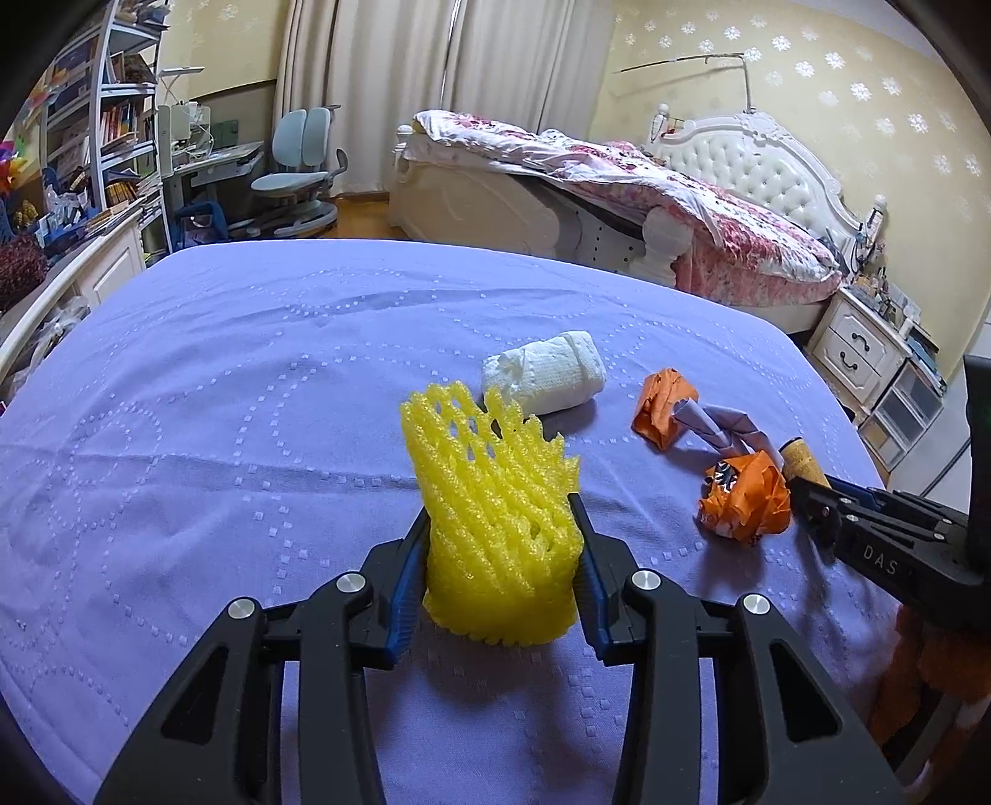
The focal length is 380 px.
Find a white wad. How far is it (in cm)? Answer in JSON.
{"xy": [545, 372], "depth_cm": 17.0}
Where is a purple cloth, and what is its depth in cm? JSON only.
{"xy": [248, 403], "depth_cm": 16.7}
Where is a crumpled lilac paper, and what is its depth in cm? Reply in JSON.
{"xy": [725, 428], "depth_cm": 17.9}
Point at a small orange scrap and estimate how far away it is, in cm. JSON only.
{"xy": [663, 409], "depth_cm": 19.2}
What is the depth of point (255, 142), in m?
1.507
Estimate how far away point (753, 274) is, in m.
0.802
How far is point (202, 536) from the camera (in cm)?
11.3
